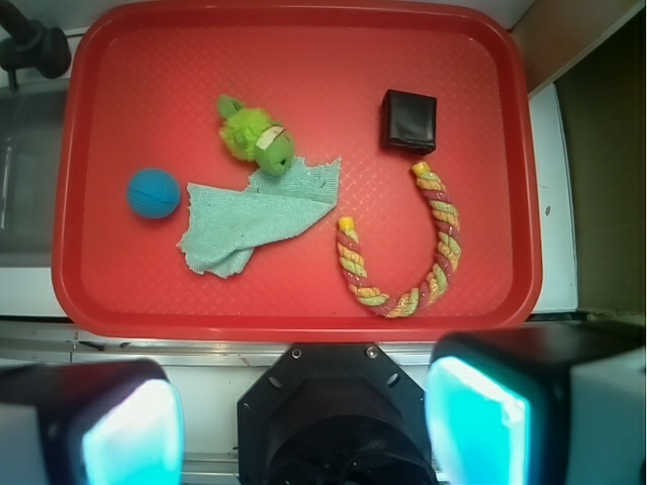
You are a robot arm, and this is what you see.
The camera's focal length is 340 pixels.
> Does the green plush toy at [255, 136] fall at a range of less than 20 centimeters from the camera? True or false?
false
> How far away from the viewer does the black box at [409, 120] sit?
26.3 centimeters
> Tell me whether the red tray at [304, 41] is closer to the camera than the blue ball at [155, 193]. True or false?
false
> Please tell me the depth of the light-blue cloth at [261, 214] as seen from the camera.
26.4 centimeters
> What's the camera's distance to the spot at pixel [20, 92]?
29.3 centimeters
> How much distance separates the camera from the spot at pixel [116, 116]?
28.3 centimeters
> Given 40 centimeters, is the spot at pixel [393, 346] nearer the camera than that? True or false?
true
